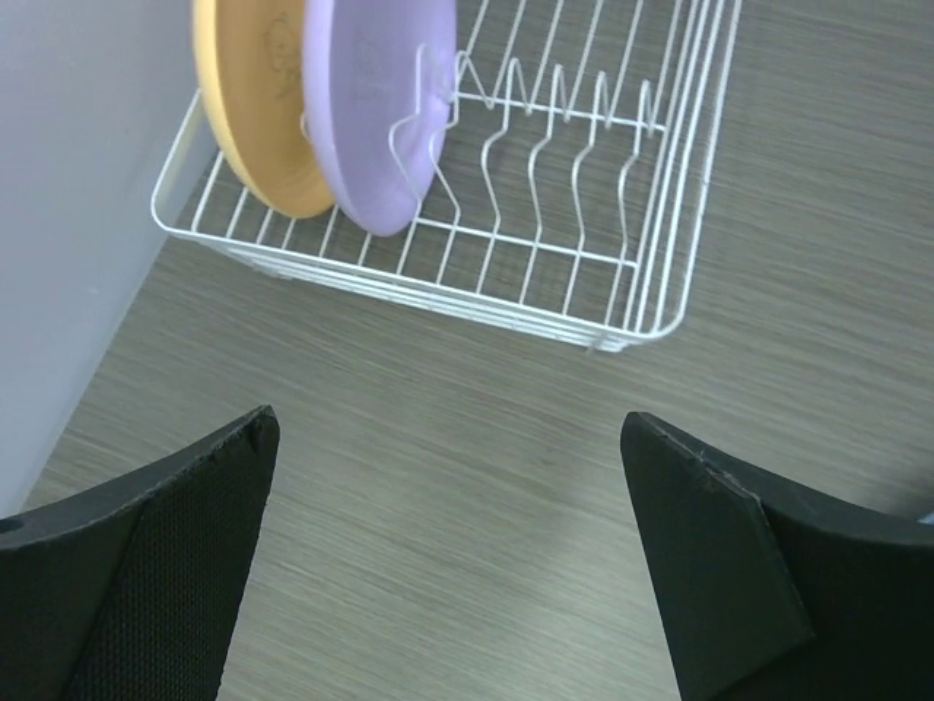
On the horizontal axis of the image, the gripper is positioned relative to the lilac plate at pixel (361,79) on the right.
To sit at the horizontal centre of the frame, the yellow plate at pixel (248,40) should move right.
